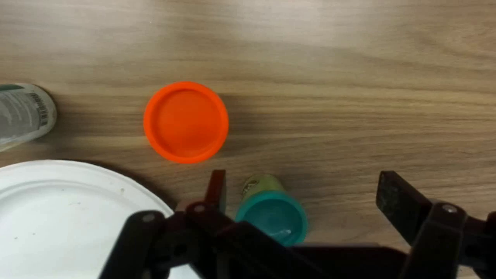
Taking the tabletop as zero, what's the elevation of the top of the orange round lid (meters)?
roughly 0.056 meters
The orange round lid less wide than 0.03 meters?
no
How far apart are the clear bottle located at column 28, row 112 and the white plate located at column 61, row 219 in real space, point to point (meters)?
roughly 0.100 meters
